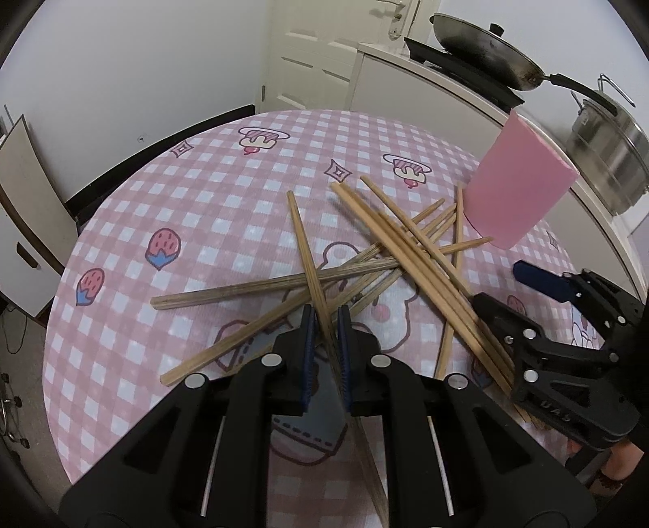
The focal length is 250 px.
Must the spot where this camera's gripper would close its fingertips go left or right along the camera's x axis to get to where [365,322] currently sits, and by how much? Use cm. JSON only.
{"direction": "right", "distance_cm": 2.2}

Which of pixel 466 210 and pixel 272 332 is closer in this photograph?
pixel 272 332

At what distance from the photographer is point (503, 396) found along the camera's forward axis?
118 mm

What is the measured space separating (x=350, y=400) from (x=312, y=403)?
54 millimetres

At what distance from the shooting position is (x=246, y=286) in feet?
0.447

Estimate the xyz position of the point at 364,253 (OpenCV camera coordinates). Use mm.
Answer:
(25, 2, 161)

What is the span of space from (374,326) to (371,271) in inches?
1.38

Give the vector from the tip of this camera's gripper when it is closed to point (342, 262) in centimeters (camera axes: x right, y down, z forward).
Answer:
(1.0, -2.7, 2.9)

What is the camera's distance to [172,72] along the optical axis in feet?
2.823

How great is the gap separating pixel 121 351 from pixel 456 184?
320 mm

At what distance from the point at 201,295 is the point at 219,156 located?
133 mm

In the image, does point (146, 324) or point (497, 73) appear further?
point (497, 73)

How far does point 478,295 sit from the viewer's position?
0.135m

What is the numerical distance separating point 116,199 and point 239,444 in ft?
0.689

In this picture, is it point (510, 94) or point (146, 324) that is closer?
point (146, 324)

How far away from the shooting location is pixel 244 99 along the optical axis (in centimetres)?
136.7

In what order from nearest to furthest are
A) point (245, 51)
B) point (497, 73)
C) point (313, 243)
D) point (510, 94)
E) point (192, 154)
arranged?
point (313, 243), point (192, 154), point (510, 94), point (497, 73), point (245, 51)

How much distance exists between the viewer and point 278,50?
1058 millimetres

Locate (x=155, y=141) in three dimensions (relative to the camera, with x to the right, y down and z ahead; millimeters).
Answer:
(-972, -619, 1080)

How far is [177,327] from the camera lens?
11.5 cm

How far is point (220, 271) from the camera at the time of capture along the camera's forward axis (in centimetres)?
13.9

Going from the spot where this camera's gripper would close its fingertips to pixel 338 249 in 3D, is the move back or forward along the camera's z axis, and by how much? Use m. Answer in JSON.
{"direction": "forward", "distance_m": 0.034}

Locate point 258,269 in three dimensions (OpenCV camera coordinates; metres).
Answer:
(-0.041, 0.012, 0.145)

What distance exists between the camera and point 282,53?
1.055m

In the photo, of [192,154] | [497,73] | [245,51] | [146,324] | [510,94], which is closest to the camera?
[146,324]

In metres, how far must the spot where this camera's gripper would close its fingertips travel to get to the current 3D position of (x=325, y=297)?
0.014

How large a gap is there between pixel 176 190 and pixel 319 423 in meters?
0.187
